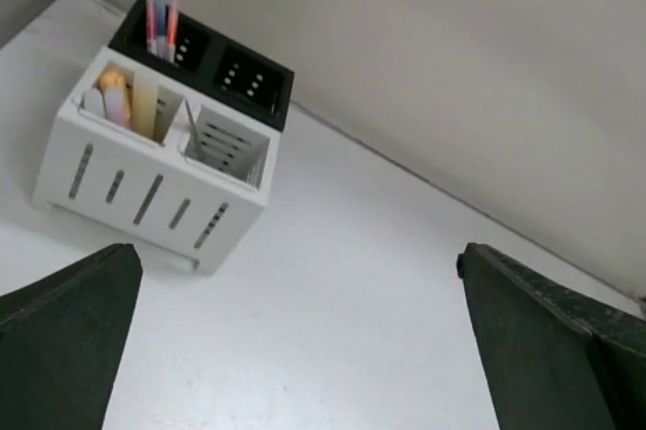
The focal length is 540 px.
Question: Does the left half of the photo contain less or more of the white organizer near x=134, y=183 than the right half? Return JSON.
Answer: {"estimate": "more"}

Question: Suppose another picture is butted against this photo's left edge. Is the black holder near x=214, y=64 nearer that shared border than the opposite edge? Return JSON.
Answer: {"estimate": "yes"}

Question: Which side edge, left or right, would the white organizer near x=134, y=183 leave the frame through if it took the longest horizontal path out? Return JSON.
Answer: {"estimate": "right"}

